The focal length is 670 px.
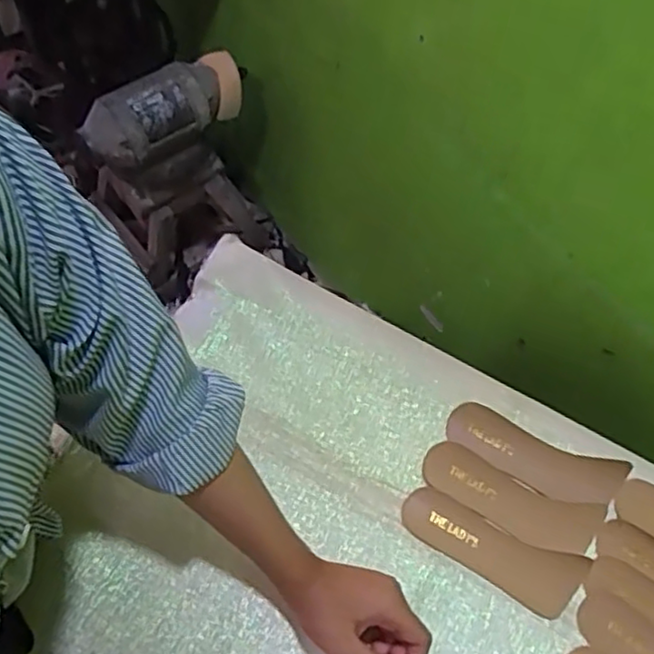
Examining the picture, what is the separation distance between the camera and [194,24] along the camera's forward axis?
1.39 metres

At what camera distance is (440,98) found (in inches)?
36.27

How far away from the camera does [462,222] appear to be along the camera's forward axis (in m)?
1.02

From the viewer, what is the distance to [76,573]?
533mm

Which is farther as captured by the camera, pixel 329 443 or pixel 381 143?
pixel 381 143

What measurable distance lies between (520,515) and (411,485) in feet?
0.31

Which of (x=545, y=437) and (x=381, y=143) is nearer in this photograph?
(x=545, y=437)

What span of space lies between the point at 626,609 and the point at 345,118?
876 mm

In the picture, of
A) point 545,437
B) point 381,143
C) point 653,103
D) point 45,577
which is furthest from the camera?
point 381,143

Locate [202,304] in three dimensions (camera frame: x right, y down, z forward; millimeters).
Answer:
(-122, -22, 657)

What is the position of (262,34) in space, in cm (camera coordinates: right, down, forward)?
(-11.5, -52.6, 120.4)

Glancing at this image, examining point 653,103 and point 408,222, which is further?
point 408,222

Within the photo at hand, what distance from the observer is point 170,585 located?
534mm

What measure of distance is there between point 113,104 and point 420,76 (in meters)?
0.49

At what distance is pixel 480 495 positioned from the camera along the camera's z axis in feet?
1.91

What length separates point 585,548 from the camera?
55.9cm

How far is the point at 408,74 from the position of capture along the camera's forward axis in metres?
0.96

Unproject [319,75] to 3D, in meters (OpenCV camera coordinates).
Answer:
(-0.013, -0.433, 1.156)

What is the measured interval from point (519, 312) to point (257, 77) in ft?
2.24

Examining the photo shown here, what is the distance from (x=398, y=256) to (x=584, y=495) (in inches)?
28.92

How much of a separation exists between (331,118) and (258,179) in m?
0.38

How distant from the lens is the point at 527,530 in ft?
1.86

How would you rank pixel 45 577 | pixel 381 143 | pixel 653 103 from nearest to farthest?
pixel 45 577
pixel 653 103
pixel 381 143
